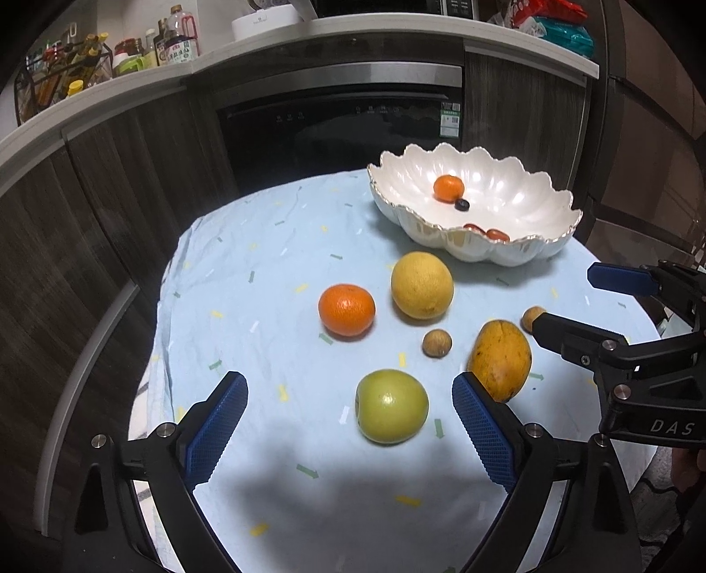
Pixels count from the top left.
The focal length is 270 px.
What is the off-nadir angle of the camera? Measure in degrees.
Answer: 45
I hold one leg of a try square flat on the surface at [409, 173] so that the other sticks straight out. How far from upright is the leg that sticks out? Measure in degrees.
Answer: 44
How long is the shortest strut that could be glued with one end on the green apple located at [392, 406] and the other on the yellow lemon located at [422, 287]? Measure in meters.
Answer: 0.065
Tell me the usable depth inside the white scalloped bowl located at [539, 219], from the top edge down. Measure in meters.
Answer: 0.061
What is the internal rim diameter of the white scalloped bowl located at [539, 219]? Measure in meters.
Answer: 0.273
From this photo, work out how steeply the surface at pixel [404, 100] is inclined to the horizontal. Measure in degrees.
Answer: 88
